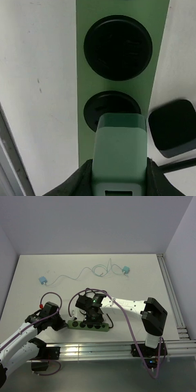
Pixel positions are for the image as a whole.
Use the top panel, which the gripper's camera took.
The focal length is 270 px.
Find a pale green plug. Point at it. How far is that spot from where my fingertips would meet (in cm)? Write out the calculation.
Where the fingertips would meet: at (120, 164), depth ≈ 14.9 cm
Pale green plug: at (119, 147), depth ≈ 13.1 cm
Ahead = object depth − fingertip depth = 13.1 − 14.9 = -1.8 cm
Right of the fingertips ≈ 0.0 cm
Down from the fingertips ≈ -1.0 cm
Distance = √(ahead² + right² + down²) = √((-1.8)² + 0.0² + (-1.0)²) = 2.1 cm
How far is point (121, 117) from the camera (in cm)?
14.6
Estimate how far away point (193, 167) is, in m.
0.255
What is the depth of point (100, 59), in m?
0.147
